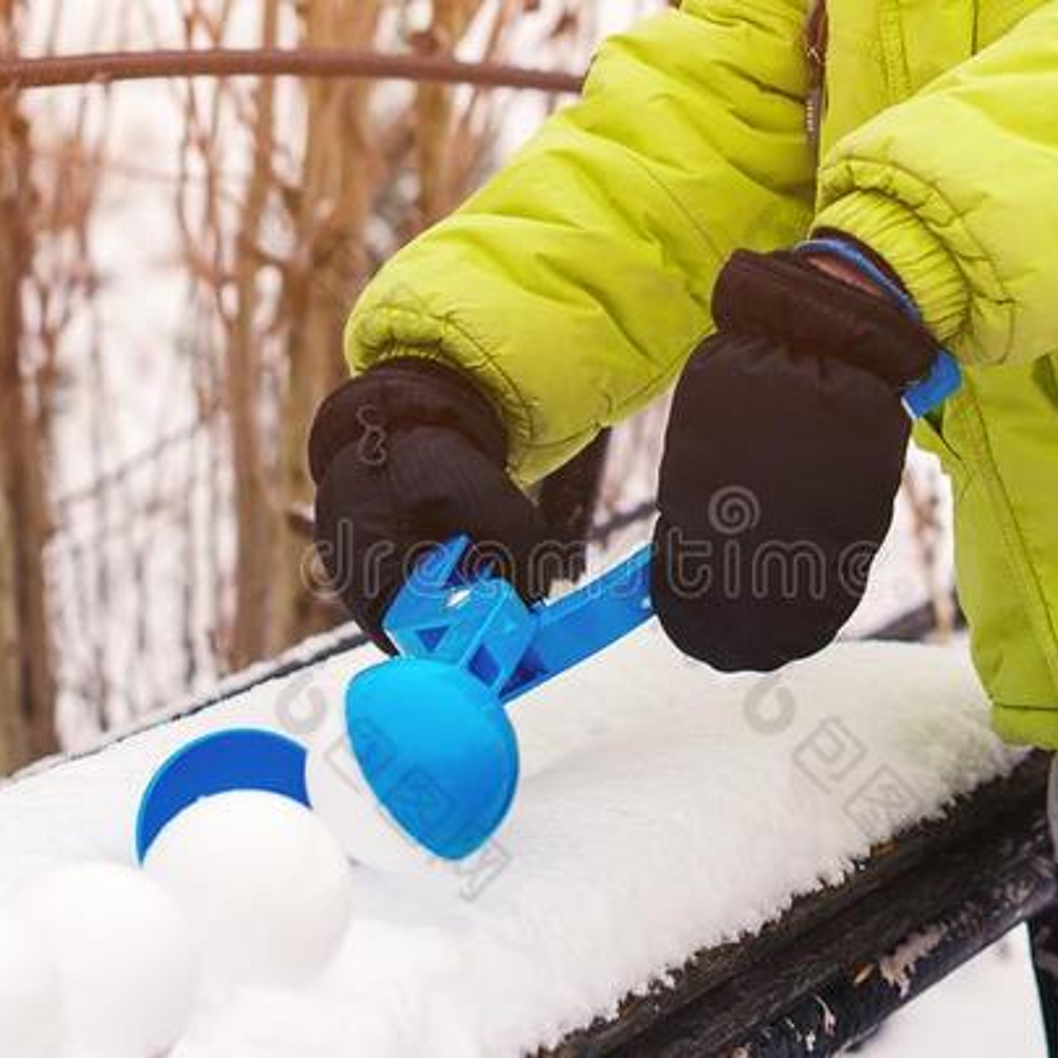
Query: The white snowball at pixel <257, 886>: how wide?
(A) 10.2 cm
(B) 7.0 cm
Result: B
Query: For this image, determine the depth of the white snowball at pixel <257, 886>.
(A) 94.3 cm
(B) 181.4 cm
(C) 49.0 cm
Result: A
